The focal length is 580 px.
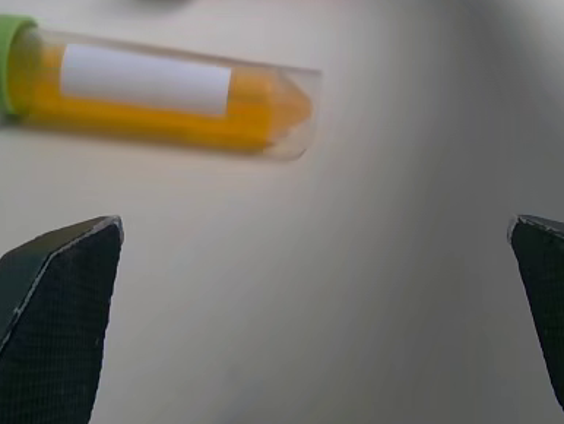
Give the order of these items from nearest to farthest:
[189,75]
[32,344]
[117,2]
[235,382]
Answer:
[32,344], [235,382], [189,75], [117,2]

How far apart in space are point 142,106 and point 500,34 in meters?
0.171

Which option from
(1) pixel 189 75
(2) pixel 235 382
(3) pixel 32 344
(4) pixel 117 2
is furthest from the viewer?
(4) pixel 117 2

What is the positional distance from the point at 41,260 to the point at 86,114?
136 mm

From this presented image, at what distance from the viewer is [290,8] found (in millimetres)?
265

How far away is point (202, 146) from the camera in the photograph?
0.673 feet

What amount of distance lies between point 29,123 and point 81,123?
0.018 metres

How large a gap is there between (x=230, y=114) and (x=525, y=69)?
0.137 m

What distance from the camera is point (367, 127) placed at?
0.217 metres

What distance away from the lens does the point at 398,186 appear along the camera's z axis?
20.0 centimetres

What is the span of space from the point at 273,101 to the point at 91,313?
0.123 metres

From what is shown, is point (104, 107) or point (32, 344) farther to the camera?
point (104, 107)

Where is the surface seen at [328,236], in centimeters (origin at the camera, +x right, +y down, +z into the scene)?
(1.4, 0.7, 18.4)

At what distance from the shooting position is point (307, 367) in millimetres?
153

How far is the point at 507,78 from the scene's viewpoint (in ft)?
0.799

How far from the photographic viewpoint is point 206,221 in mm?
184

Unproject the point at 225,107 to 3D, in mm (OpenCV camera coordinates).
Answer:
(-19, -35, 191)

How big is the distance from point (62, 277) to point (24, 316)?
1.1cm

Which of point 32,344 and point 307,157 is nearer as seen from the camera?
point 32,344

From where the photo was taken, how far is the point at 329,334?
0.161m

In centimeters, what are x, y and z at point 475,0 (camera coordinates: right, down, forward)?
(9.5, -10.4, 28.3)

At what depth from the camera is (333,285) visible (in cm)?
17.1

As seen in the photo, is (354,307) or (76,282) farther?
(354,307)
